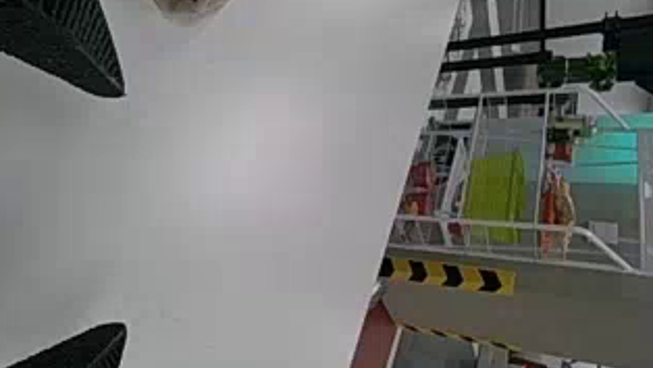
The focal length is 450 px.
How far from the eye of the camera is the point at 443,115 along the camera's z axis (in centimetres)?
334.9

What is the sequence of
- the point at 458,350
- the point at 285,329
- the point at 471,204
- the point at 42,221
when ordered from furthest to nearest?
the point at 458,350 > the point at 471,204 > the point at 285,329 > the point at 42,221

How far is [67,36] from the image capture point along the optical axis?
15.2 cm

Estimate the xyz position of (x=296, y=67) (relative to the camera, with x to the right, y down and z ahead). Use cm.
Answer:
(-2.9, -10.9, 43.1)

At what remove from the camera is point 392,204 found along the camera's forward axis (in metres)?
0.67

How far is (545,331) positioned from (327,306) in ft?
7.90

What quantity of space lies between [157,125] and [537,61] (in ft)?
8.72

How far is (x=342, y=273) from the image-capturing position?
53.0 cm

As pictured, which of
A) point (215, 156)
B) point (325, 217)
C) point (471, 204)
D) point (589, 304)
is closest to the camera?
point (215, 156)

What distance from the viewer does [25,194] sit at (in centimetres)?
21.5

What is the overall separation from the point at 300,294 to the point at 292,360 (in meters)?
0.07

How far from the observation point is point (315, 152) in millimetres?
465

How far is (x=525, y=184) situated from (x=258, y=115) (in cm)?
175.5

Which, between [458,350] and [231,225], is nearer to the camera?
[231,225]

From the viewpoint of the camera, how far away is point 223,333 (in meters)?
0.35

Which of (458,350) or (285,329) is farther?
(458,350)

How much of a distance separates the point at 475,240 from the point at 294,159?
67.11 inches

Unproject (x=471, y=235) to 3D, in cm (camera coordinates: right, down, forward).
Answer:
(62.0, 22.7, 197.1)

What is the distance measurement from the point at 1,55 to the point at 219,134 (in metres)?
0.15

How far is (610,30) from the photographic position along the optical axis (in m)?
2.08

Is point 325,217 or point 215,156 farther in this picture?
point 325,217

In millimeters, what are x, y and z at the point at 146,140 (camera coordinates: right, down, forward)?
(-113, -27, 279)

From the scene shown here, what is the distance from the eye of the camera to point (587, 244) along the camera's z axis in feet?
7.19
